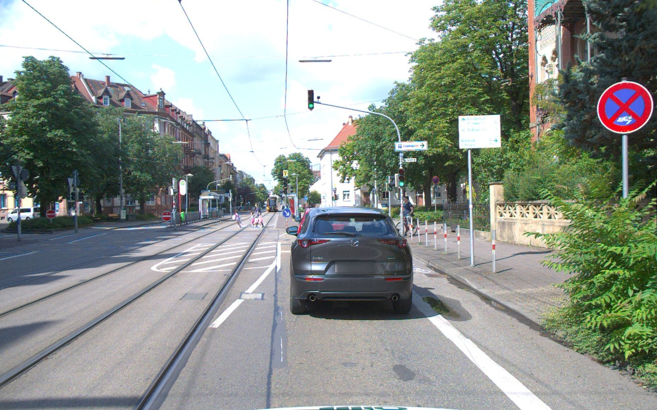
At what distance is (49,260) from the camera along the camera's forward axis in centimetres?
1802

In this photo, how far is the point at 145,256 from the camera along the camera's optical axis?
696 inches

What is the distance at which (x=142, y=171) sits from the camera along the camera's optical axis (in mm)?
64813

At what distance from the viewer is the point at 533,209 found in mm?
17329

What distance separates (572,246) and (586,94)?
4.81 meters

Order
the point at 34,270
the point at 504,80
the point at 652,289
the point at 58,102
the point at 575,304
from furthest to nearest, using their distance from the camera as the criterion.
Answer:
the point at 58,102, the point at 504,80, the point at 34,270, the point at 575,304, the point at 652,289

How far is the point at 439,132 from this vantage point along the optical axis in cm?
3309

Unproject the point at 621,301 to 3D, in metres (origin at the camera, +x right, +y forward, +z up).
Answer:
(2.90, 5.57, -0.97)

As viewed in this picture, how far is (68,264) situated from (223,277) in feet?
23.3

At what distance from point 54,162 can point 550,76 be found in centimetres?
3676

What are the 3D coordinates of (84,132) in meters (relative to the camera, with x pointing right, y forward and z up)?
(-21.07, 46.68, 5.62)

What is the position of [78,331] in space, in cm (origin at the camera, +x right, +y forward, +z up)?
(-319, 692, -155)

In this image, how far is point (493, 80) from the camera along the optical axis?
32.7 metres

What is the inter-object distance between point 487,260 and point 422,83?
2380 cm

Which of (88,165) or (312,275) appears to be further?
(88,165)

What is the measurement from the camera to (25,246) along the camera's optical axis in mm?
26931

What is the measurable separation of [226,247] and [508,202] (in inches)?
406

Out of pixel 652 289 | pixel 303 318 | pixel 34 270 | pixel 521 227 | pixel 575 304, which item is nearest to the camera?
pixel 652 289

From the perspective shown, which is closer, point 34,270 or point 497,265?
point 497,265

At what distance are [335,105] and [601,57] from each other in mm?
16446

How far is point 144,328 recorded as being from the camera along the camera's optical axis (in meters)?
6.99

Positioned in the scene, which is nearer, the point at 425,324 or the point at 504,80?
the point at 425,324

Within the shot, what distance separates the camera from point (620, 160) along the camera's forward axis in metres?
13.0
